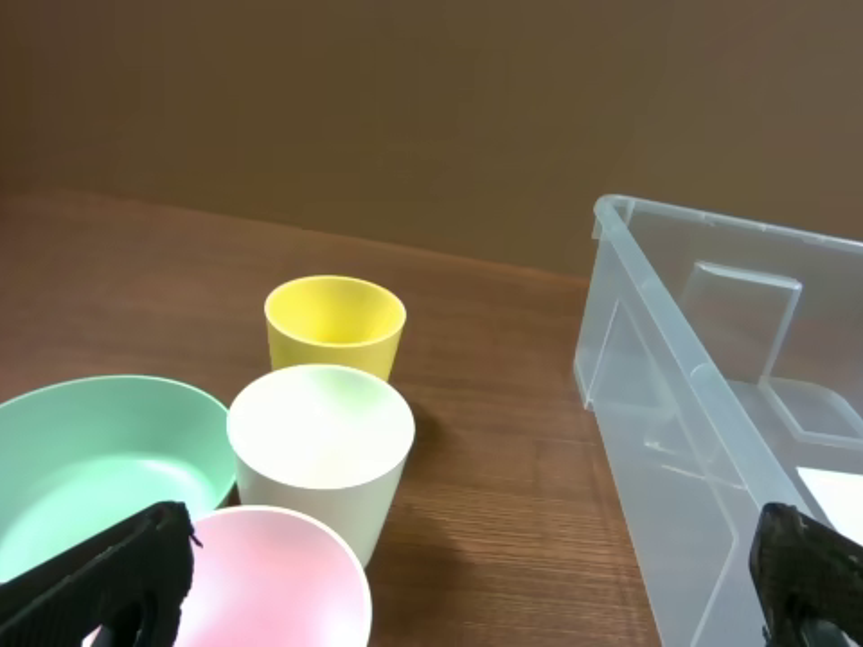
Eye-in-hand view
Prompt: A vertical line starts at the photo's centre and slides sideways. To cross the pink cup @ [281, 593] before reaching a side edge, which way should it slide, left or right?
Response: left

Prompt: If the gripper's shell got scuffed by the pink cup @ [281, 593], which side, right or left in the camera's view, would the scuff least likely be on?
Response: right

